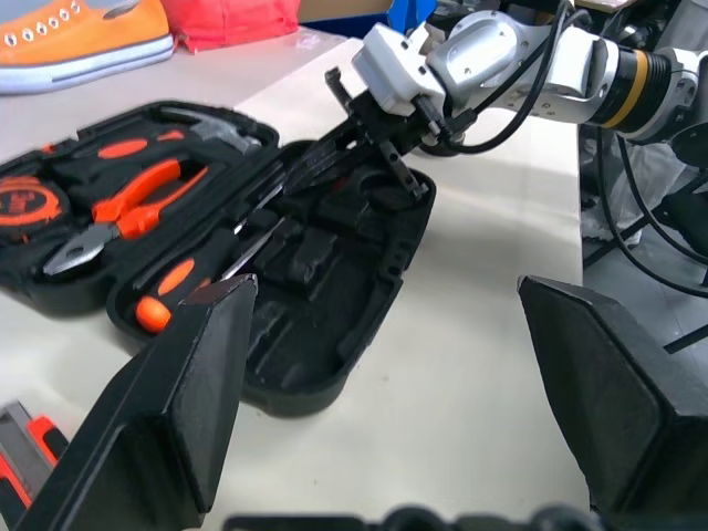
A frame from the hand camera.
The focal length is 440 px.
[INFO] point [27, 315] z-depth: 0.232 m
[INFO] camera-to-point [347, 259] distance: 0.288 m
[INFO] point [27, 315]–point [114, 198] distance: 0.088 m
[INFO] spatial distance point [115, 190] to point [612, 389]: 0.306 m
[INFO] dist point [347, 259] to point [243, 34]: 0.518 m
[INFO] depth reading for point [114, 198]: 0.279 m
